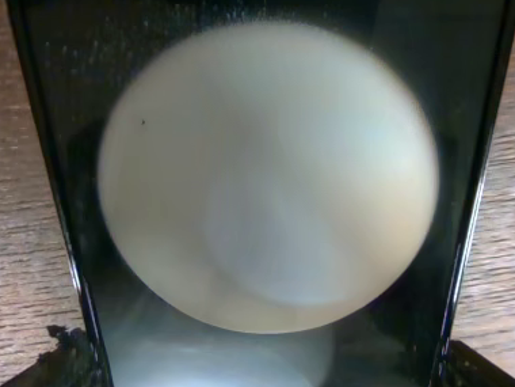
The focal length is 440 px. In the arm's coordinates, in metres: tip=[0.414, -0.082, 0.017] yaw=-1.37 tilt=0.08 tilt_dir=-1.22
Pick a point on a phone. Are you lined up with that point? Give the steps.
Phone: pixel (327, 383)
Where the gripper would land: (274, 361)
Offset right in the picture ≈ 0.011 m
Offset up in the picture ≈ -0.004 m
Picture right, in the arm's axes = (cos(yaw), sin(yaw)) = (cos(-1.37), sin(-1.37)) = (0.199, -0.980)
Picture up, in the arm's axes = (-sin(yaw), cos(yaw)) = (0.980, 0.199)
Move = offset right × picture right + offset up × picture up = 0.011 × (0.199, -0.980) + (-0.004) × (0.980, 0.199) = (-0.002, -0.012) m
Goal = tip + move = (0.414, -0.082) + (-0.002, -0.012) = (0.412, -0.094) m
Distance to move = √((-0.002)² + (-0.012)²) = 0.012 m
Lined up (within 0.02 m)? 0.012 < 0.02, so yes
